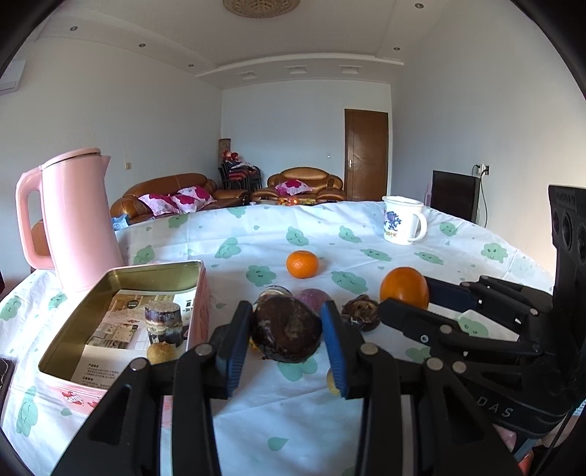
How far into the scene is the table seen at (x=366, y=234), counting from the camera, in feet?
1.7
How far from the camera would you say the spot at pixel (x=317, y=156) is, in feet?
13.5
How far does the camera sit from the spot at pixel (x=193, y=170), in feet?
11.7
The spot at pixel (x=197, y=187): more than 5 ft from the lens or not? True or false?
true
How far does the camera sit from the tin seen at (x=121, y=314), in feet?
0.7
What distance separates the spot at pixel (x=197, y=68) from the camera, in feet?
9.0
